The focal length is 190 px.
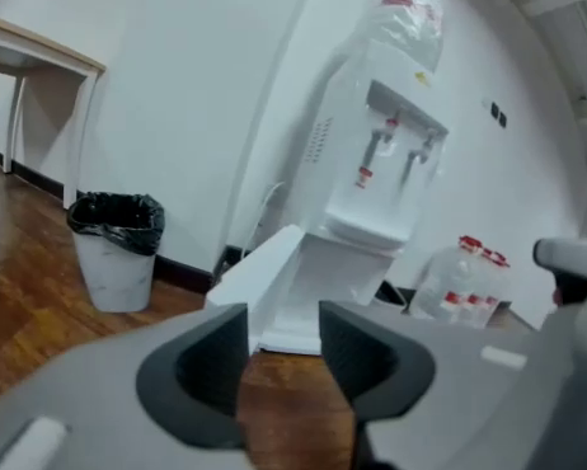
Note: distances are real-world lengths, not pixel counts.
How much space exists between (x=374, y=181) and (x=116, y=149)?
2.361 feet

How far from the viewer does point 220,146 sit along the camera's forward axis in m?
0.450

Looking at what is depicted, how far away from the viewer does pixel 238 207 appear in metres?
0.732

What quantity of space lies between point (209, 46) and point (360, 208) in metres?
0.588

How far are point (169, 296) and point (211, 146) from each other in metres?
0.476

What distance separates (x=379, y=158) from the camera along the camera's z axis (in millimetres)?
379

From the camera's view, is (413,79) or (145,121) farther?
(145,121)

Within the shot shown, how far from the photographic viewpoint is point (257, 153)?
0.666 metres

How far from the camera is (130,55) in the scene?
29.2cm

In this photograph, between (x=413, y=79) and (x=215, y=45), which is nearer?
(x=413, y=79)

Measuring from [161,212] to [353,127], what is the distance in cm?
50.7

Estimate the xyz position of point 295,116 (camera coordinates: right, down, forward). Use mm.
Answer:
(14, -443, 631)

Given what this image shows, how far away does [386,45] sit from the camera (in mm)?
258

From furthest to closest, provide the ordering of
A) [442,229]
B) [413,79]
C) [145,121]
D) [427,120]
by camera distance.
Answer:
[442,229] > [145,121] > [427,120] > [413,79]

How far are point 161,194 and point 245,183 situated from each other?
318mm

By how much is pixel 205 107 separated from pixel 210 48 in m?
0.175

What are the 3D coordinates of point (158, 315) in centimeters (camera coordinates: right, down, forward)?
(-37.0, 23.9, 44.8)

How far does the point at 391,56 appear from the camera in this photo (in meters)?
0.268

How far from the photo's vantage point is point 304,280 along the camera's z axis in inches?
16.68

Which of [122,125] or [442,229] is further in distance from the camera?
[442,229]

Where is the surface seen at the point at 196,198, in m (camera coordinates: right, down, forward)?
(-0.275, -0.099, 0.491)

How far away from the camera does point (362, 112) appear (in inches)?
12.52

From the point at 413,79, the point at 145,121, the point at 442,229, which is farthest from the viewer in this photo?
the point at 442,229
